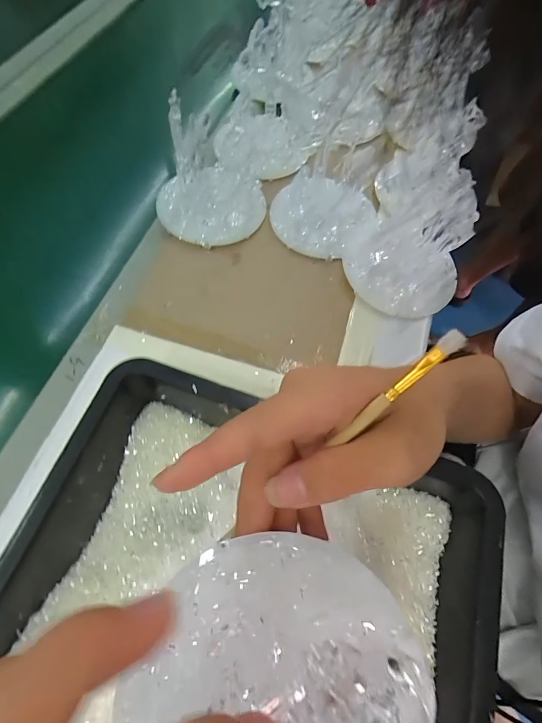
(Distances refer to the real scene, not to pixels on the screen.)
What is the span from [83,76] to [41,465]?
2.907 ft

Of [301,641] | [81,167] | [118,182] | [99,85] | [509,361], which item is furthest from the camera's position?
[118,182]

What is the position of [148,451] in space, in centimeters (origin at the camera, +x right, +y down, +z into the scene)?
(-9.7, 7.1, 28.9)

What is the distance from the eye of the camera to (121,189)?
1317 mm

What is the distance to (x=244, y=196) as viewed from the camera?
17.20 inches

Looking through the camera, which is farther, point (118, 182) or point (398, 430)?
point (118, 182)

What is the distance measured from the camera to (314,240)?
16.66 inches

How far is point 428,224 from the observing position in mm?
394

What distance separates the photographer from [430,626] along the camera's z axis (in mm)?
232

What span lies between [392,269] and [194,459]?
0.333 m

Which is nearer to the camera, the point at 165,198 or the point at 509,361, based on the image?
the point at 509,361

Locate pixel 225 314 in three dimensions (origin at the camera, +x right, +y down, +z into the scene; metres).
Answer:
(-0.050, -0.052, 0.398)

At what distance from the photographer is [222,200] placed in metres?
0.426

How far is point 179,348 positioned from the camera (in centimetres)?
37.0

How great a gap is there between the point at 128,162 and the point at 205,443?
4.361 feet

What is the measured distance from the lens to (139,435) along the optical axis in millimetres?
287

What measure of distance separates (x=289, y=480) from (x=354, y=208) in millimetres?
364

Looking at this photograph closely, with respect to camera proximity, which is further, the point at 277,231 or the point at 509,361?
the point at 277,231

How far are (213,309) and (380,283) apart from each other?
184 mm

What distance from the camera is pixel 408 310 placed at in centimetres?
39.0

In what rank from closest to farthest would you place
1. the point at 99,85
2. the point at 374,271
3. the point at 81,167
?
the point at 374,271 → the point at 99,85 → the point at 81,167

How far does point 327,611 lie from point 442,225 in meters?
0.365

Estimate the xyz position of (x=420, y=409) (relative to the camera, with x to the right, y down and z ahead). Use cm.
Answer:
(7.4, 2.4, 18.0)
